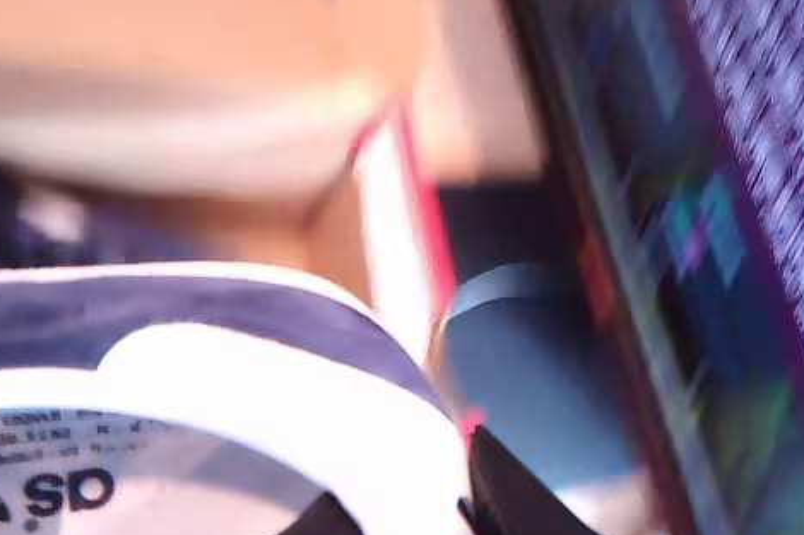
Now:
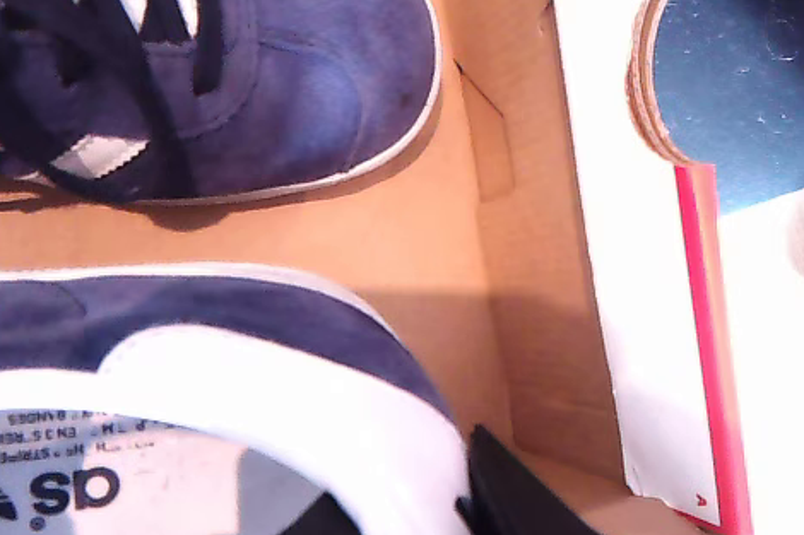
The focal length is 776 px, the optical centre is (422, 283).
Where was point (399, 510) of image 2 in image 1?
moved
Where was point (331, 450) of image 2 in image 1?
moved
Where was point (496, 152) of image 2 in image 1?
hidden
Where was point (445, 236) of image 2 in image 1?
hidden
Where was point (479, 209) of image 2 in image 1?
hidden
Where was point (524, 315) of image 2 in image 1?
out of view
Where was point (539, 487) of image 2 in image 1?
on the gripper
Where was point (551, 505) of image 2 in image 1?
on the gripper
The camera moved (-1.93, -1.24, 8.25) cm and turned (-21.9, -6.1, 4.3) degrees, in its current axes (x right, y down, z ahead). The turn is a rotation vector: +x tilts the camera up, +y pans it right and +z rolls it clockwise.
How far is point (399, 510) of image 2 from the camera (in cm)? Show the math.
Match in image 1: it moved, so can't triangulate
Depth ~ 9.5 cm
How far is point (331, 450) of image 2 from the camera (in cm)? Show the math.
Match in image 1: it moved, so can't triangulate
Depth ~ 9.5 cm
